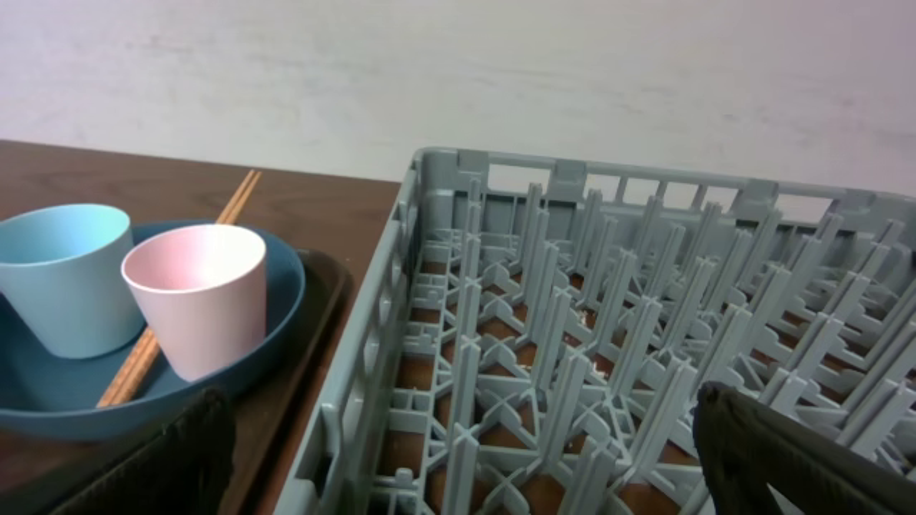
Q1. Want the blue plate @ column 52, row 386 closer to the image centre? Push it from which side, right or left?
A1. Left.

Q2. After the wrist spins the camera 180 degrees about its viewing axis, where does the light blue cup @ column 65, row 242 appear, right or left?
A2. Right.

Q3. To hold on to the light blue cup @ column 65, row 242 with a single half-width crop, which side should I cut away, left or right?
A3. Right.

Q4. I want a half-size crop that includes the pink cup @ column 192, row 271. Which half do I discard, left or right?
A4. Right.

